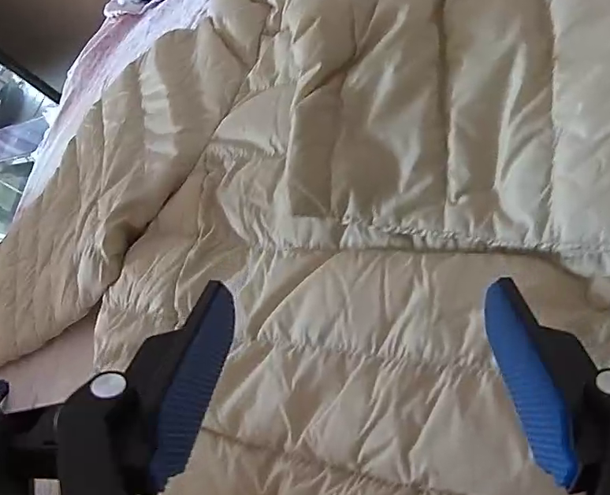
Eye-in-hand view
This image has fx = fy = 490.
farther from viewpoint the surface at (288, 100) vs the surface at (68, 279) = The surface at (68, 279)
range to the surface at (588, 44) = 134 mm
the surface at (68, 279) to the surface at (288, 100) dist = 195 mm
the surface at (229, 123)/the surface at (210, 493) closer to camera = The surface at (210, 493)
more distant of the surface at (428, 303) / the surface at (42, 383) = The surface at (42, 383)
